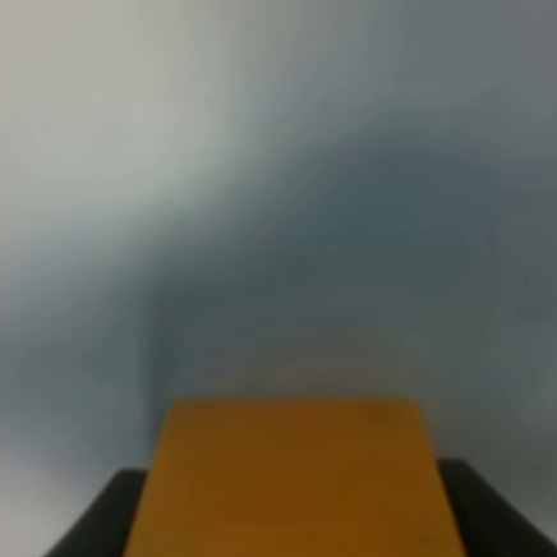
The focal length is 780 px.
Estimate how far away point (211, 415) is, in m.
0.12
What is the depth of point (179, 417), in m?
0.12
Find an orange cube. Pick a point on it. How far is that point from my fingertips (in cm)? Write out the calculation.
Where the fingertips would meet: pixel (274, 501), depth ≈ 12.0 cm
Orange cube: pixel (282, 505), depth ≈ 10.0 cm
Forward = object depth − fingertip depth = 10.0 − 12.0 = -2.0 cm
Right of the fingertips ≈ 0.1 cm
Down from the fingertips ≈ -0.4 cm
Distance = √(forward² + right² + down²) = √((-2.0)² + 0.1² + (-0.4)²) = 2.0 cm
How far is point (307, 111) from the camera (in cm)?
10.9
